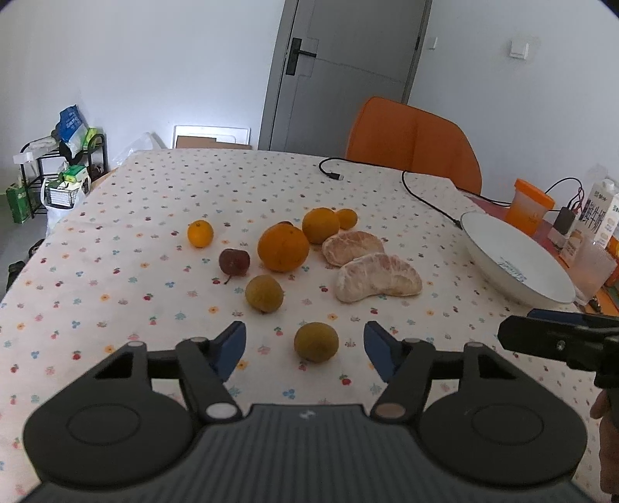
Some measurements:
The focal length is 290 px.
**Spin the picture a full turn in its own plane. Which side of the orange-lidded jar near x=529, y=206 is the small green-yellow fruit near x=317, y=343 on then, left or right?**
Left.

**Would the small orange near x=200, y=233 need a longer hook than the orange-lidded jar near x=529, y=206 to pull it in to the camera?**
No.

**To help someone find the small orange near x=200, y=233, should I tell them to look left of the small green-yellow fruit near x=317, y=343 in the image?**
Yes.

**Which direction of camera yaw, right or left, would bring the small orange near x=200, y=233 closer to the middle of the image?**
Left.

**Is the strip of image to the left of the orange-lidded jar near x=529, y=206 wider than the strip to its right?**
Yes.

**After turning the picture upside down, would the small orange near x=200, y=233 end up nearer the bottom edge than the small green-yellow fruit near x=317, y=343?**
Yes.

